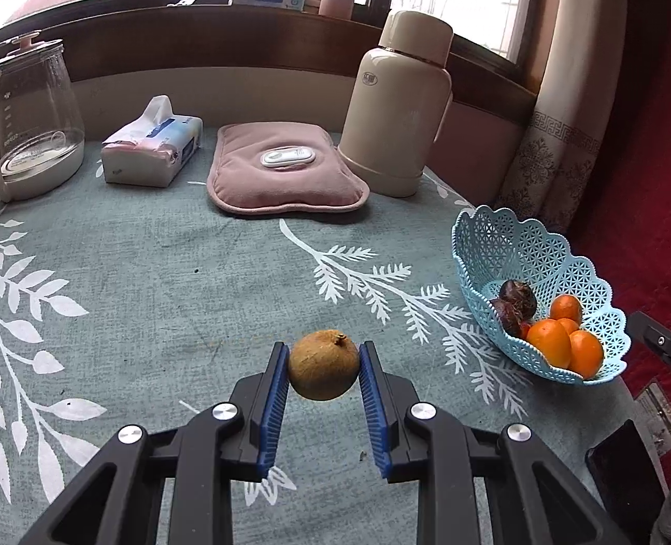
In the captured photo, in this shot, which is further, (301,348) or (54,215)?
(54,215)

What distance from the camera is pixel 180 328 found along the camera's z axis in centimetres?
19.3

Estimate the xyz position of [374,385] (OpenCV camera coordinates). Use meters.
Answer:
(0.012, 0.035, 0.095)

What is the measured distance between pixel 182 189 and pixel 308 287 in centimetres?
19.2

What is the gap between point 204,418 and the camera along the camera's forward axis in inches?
2.92

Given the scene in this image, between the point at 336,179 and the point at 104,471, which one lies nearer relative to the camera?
the point at 104,471

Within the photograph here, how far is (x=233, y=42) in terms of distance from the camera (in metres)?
0.41

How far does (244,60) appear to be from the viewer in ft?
1.45

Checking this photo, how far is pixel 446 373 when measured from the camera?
0.21m

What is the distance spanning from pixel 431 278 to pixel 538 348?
123mm

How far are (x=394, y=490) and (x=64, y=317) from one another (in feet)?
0.81

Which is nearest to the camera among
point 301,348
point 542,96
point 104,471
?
point 104,471

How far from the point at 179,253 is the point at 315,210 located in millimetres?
137

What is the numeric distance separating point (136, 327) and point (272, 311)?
0.10 meters

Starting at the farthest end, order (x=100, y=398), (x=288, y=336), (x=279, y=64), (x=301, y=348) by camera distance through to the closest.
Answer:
1. (x=279, y=64)
2. (x=288, y=336)
3. (x=100, y=398)
4. (x=301, y=348)

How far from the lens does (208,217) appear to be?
10.97 inches

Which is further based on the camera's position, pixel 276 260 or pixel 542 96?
pixel 542 96

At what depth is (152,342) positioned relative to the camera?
180 millimetres

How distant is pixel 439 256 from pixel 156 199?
30.0 centimetres

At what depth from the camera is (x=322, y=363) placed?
4.32 inches

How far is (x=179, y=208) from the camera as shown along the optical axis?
279 mm

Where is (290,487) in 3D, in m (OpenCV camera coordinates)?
(-0.022, 0.112, 0.137)

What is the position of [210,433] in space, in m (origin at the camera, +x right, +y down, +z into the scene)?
(-0.031, 0.041, 0.069)
